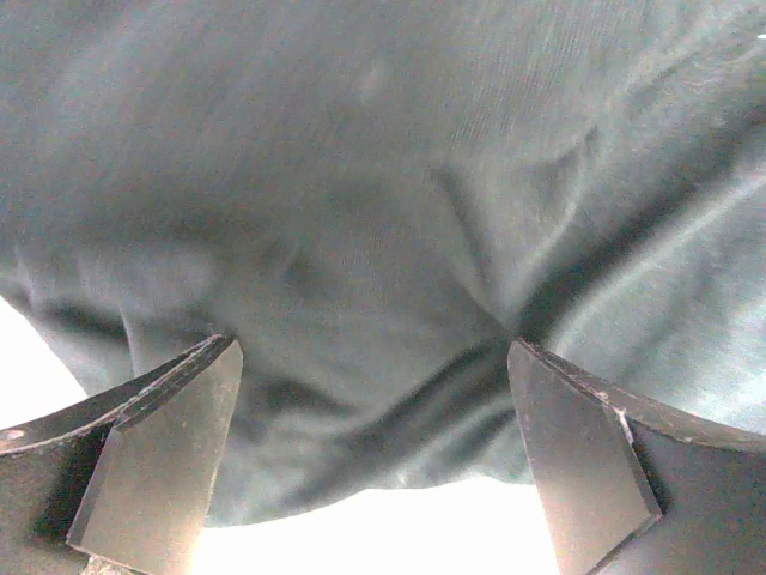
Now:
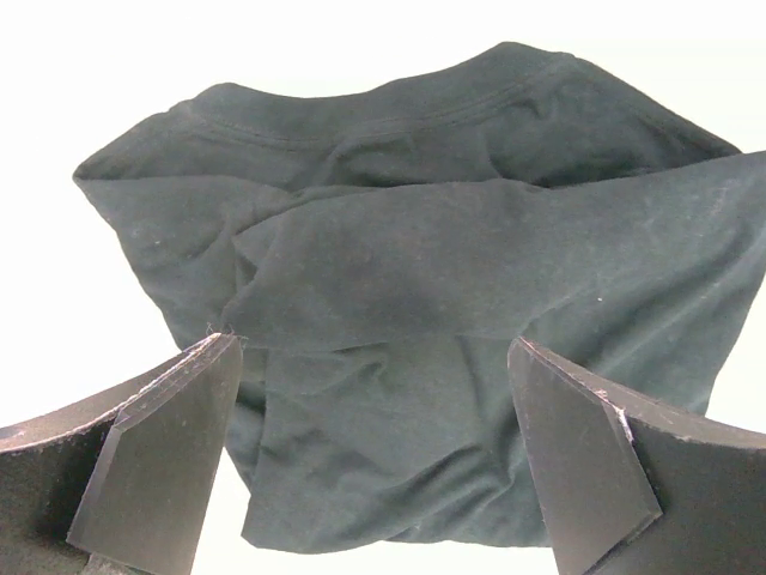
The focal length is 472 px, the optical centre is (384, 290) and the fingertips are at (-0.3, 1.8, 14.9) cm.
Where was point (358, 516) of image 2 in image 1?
[309, 472]
